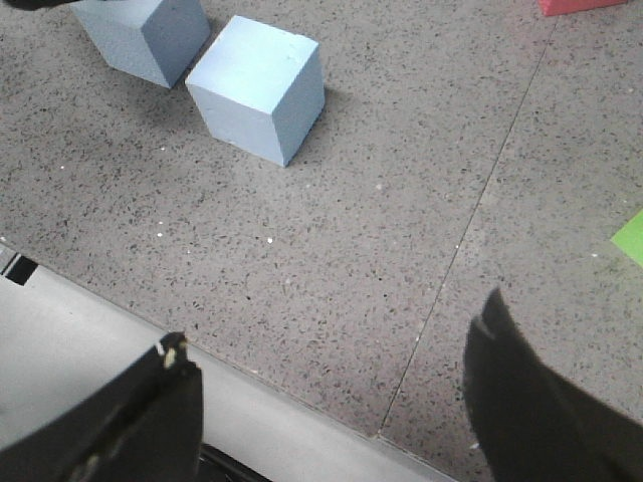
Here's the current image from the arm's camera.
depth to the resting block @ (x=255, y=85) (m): 0.294
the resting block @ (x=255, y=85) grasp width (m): 0.086
